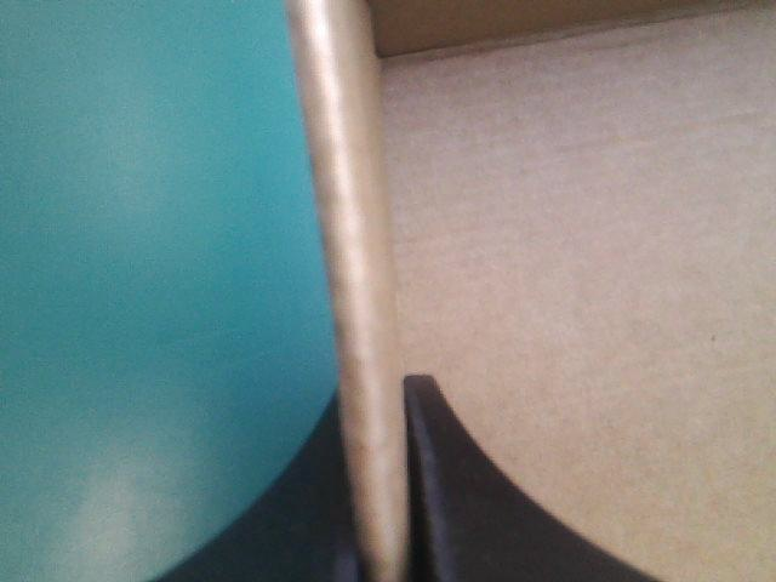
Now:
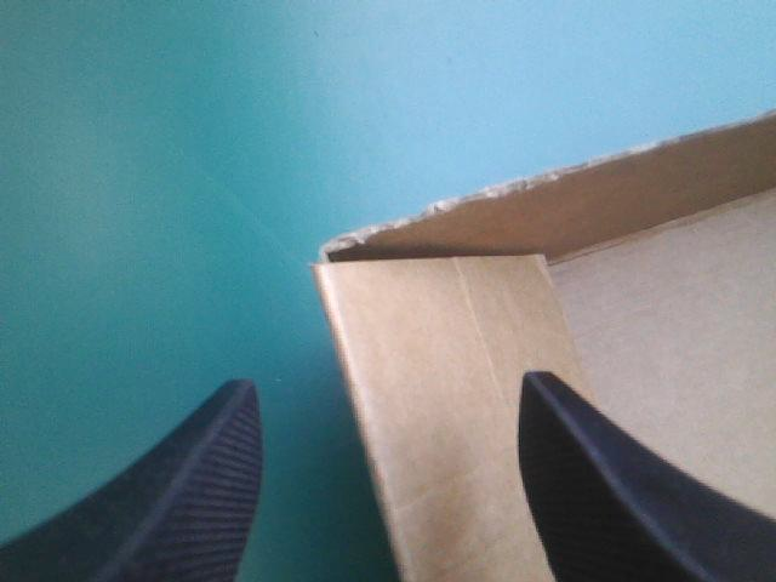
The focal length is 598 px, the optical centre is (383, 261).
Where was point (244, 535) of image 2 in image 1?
on the gripper
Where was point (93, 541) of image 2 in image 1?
on the gripper
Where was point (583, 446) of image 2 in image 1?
on the gripper
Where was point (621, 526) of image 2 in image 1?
on the gripper
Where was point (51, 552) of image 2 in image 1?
on the gripper
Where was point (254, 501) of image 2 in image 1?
on the gripper
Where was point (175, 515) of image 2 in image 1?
on the gripper
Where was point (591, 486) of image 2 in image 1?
on the gripper
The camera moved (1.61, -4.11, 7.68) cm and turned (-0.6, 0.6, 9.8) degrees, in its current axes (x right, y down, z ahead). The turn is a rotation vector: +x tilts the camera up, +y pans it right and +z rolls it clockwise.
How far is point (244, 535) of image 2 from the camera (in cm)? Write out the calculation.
Same point in image 1: it moves with the camera, so can't triangulate
Depth ~ 10.9 cm
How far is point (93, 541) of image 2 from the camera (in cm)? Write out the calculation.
Same point in image 1: it moves with the camera, so can't triangulate
Depth ~ 6.7 cm
